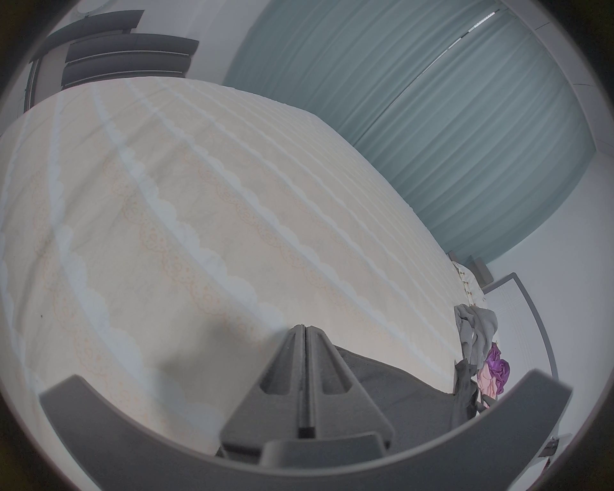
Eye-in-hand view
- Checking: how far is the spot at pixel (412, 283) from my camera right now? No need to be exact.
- 0.29 metres
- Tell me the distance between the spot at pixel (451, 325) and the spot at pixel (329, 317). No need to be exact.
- 0.45 metres
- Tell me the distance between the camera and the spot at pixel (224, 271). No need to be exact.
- 0.11 metres
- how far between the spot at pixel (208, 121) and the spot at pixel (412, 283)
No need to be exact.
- 0.46 metres
